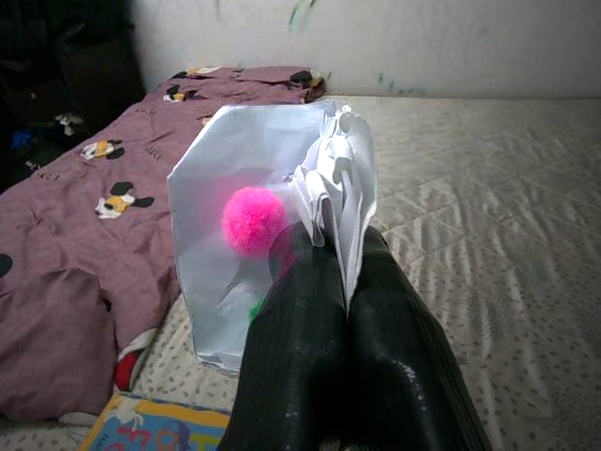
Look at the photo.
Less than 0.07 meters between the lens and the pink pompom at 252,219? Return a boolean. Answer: false
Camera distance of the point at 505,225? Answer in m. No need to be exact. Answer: about 0.72 meters
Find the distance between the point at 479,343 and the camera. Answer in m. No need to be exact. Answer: about 0.51 meters
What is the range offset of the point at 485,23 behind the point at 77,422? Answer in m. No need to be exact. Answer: about 0.69 meters
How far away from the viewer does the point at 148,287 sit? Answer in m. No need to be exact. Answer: about 0.60 meters
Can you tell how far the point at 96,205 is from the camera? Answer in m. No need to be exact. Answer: about 0.84 meters
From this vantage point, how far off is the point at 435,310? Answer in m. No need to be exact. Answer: about 0.56 meters
